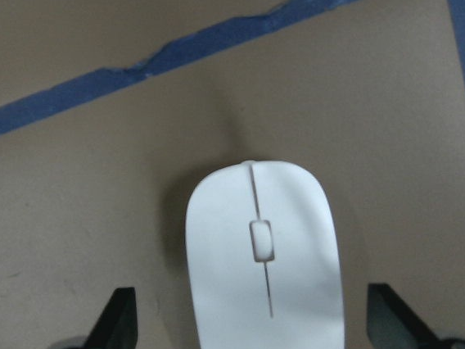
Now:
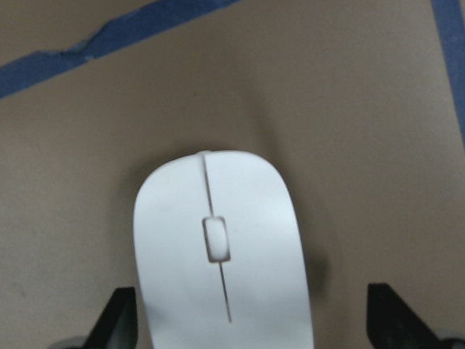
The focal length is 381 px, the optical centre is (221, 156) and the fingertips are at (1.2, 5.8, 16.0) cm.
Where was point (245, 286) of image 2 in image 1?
[287, 284]
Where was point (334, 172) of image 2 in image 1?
[364, 181]
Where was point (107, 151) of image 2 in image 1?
[160, 159]
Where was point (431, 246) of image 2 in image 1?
[447, 250]
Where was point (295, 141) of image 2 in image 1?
[331, 152]
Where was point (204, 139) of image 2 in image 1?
[248, 150]
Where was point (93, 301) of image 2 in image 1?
[137, 298]
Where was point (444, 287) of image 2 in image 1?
[458, 289]
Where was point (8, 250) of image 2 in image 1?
[62, 249]
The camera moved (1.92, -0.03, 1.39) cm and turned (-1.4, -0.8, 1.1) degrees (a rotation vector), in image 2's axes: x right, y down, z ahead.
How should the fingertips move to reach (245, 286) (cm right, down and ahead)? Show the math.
Match in image 1: (287, 284)
Lens distortion: small
Without the rotation = (287, 284) rotated by (1.4, 0.8, -1.1) degrees = (294, 273)
Disparity in x = 294 - 245 = 49 px
Pixels from centre = 294 - 221 = 73 px
Depth = (focal length × move right - pixels from centre × move ahead) / disparity = (381 × 1.92 - 73 × 1.39) / 49 = (731.52 - 101.47) / 49 = 630.05 / 49 = 12.9 cm
Right of the camera = (x - centre x) × depth / focal length = (245 - 221) × 12.9 / 381 = 0.8 cm
Down from the camera = (y - centre y) × depth / focal length = (286 - 156) × 12.9 / 381 = 4.4 cm
From the fingertips = (right, down, depth) - fingertips = (0.8, 4.4, 12.9) - (1.2, 5.8, 16.0) = (-0.4, -1.4, -3.1) cm
Between the fingers? maybe
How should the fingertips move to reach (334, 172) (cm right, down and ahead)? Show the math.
Match in image 1: (364, 181)
Lens distortion: small
Without the rotation = (364, 181) rotated by (1.4, 0.8, -1.1) degrees = (370, 169)
Disparity in x = 370 - 334 = 36 px
Pixels from centre = 370 - 221 = 149 px
Depth = (focal length × move right - pixels from centre × move ahead) / disparity = (381 × 1.92 - 149 × 1.39) / 36 = (731.52 - 207.11) / 36 = 524.41 / 36 = 14.6 cm
Right of the camera = (x - centre x) × depth / focal length = (334 - 221) × 14.6 / 381 = 4.3 cm
Down from the camera = (y - centre y) × depth / focal length = (172 - 156) × 14.6 / 381 = 0.6 cm
From the fingertips = (right, down, depth) - fingertips = (4.3, 0.6, 14.6) - (1.2, 5.8, 16.0) = (3.1, -5.2, -1.4) cm
Between the fingers? no
